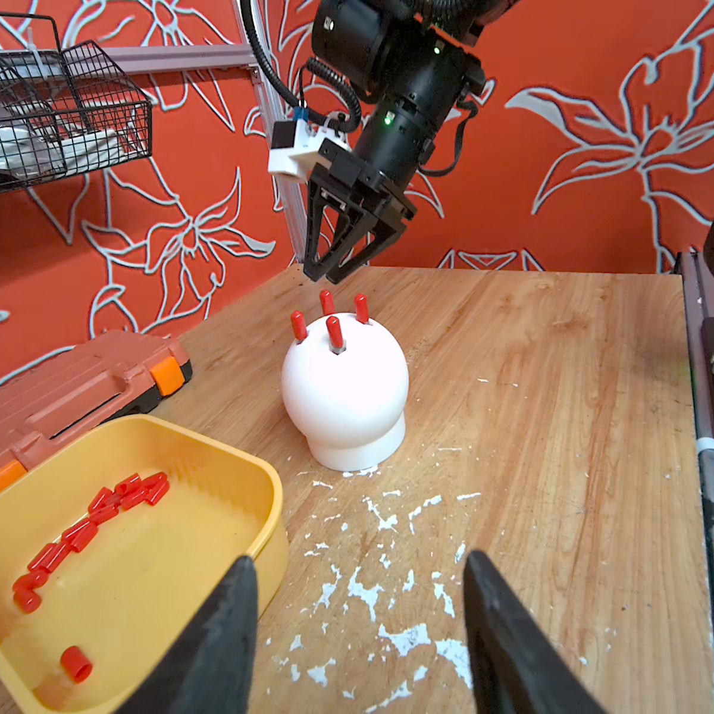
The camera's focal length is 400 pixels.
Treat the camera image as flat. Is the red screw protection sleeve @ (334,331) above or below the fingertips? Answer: above
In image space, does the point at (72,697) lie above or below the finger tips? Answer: below
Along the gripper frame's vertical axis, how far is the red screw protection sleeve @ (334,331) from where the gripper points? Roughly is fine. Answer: down: 5 cm
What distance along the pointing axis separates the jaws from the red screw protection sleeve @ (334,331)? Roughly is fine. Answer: ~23 cm
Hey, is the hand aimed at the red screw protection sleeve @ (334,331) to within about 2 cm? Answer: no
